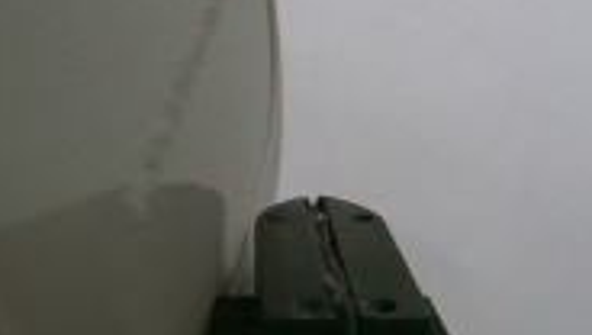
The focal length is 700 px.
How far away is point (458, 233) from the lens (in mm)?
230

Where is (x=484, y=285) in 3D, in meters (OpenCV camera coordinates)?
(0.058, 0.037, 0.218)

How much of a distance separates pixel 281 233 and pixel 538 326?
0.128m

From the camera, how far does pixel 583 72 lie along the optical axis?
27.3 cm

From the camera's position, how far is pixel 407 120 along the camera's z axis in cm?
26.0

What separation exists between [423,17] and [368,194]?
0.092 meters

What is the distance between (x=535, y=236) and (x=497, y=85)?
6.7 cm

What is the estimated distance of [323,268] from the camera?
9.4 centimetres

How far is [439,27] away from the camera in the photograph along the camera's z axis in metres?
0.289

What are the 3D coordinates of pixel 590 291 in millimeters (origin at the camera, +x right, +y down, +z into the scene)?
(89, 38, 216)

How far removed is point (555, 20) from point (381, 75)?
0.250ft

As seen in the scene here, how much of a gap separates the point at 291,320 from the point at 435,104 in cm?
19.4

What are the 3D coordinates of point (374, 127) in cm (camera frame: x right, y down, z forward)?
(2.8, -1.4, 25.8)

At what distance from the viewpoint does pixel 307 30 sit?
29.0 cm

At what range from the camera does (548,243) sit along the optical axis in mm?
227

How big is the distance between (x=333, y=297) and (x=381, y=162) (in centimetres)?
16.4

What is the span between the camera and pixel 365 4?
299 millimetres

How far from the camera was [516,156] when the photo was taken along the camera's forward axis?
0.815ft
